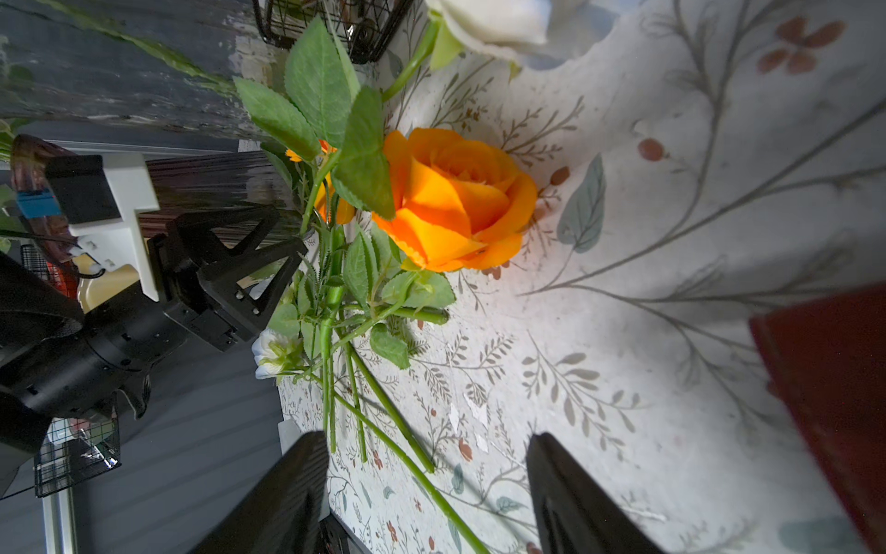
Is the target, the orange rose at (465, 197), left or right of where the fingers are? -> Right
Is the target, the orange tulip at (343, 214), left or right of where the fingers are? -> Left
2cm forward along the gripper axis — would that still leave it short of the orange rose at (465, 197)? -> Yes
Guess how far the orange tulip at (343, 214) is from the lens. Measure in centimeters. -> 25.8cm
